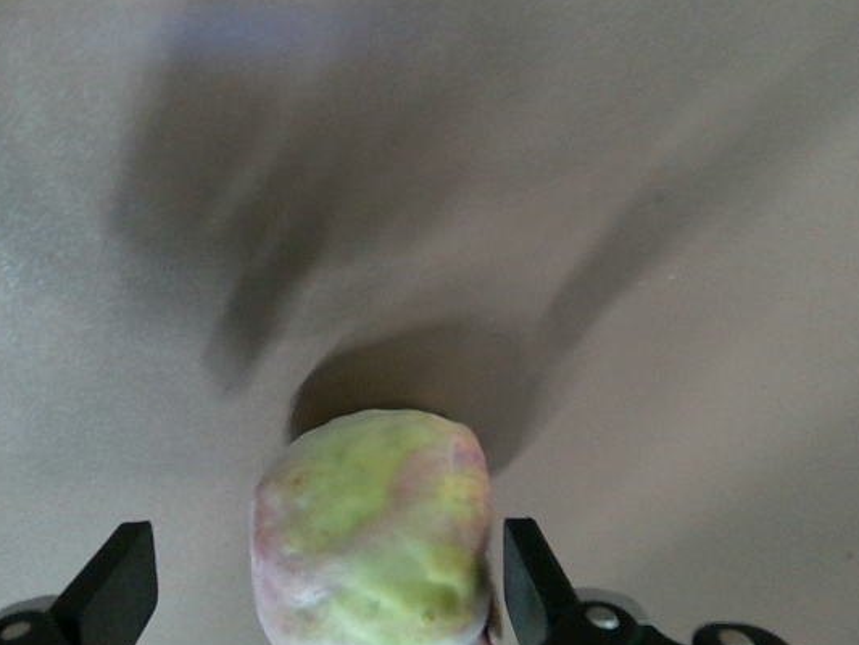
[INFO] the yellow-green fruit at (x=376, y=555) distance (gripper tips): 2.8 cm.
